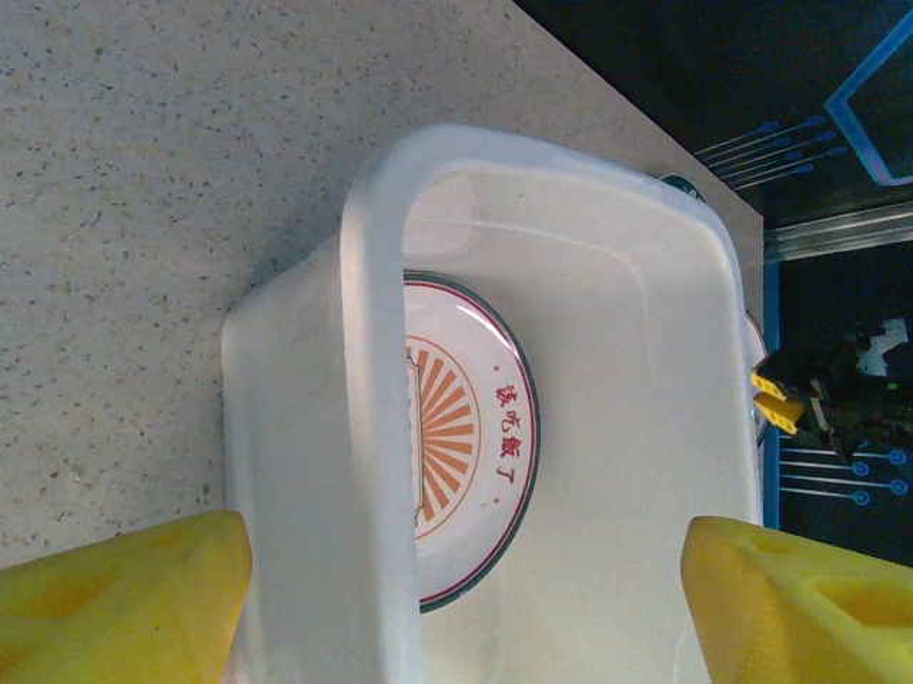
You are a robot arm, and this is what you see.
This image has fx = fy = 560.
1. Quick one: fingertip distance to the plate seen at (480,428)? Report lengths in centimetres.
25.4 centimeters
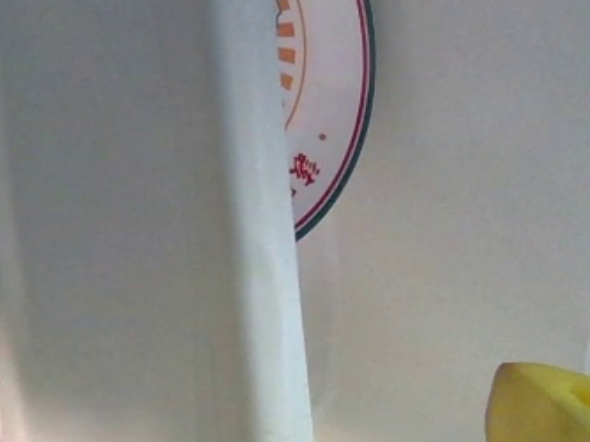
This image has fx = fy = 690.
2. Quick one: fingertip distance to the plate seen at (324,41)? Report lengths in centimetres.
23.8 centimeters
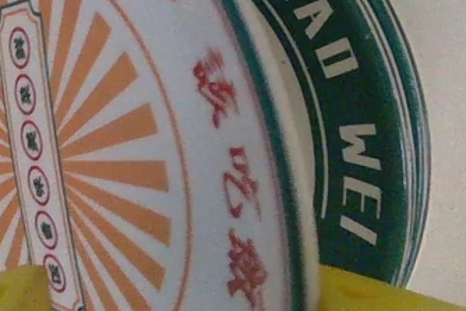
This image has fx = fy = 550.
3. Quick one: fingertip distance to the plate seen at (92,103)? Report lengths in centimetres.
4.5 centimeters
